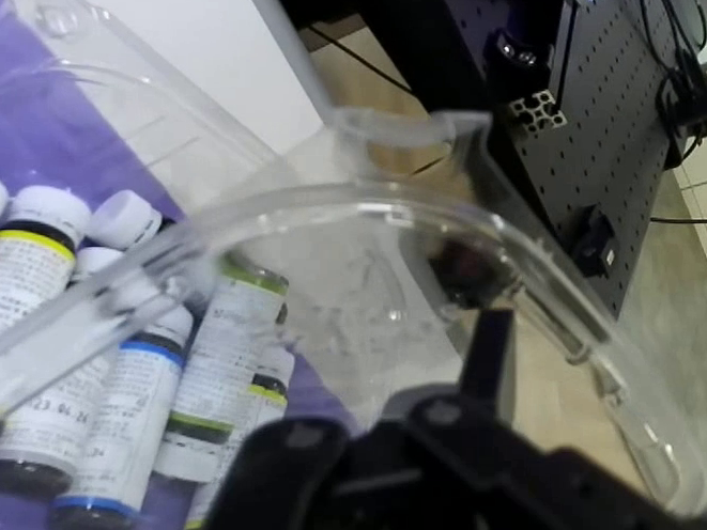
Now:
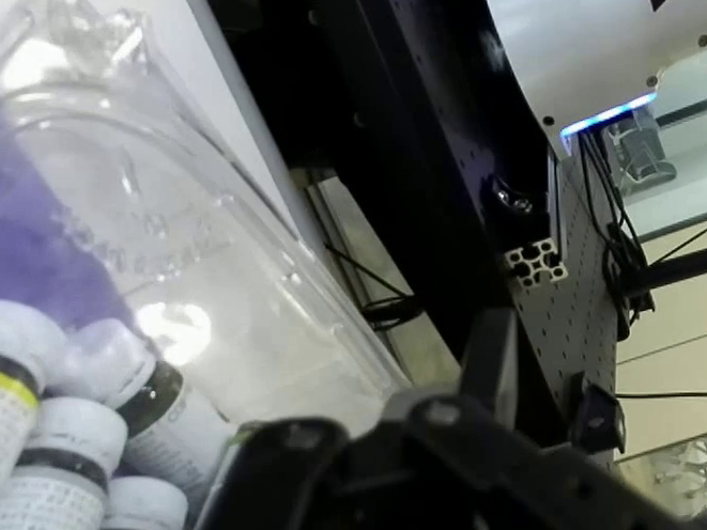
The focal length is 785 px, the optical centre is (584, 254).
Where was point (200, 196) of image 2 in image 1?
[211, 80]
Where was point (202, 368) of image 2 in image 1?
[216, 217]
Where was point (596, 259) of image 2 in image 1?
[648, 89]
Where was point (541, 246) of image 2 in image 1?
[540, 97]
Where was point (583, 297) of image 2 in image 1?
[618, 131]
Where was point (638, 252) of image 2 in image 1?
[702, 78]
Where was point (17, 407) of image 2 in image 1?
[58, 258]
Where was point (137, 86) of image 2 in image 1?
out of view
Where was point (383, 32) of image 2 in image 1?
out of view
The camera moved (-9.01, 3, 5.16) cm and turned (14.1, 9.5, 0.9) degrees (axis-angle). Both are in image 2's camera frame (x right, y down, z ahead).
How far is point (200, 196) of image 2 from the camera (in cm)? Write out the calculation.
Same point in image 1: (211, 80)
Lens distortion: small
With the camera's turn undone = (211, 80) rotated by (-14.1, -9.5, -0.9) degrees = (46, 276)
Disparity in x = 46 − 200 = -154 px
Pixels from centre = 46 − 584 = -538 px
Depth = (focal length × move right − pixels from centre × move ahead) ÷ disparity = (785 × (-9.01) − (-538) × 5.16) ÷ (-154) = (-7072.85 − (-2776.08)) ÷ (-154) = -4296.77 ÷ (-154) = 27.9 cm
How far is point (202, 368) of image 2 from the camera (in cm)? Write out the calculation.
Same point in image 1: (216, 217)
Lens distortion: small
With the camera's turn undone = (216, 217) rotated by (-14.1, -9.5, -0.9) degrees = (32, 427)
Disparity in x = 32 − 202 = -170 px
Pixels from centre = 32 − 584 = -552 px
Depth = (focal length × move right − pixels from centre × move ahead) ÷ disparity = (785 × (-9.01) − (-552) × 5.16) ÷ (-170) = (-7072.85 − (-2848.32)) ÷ (-170) = -4224.53 ÷ (-170) = 24.9 cm
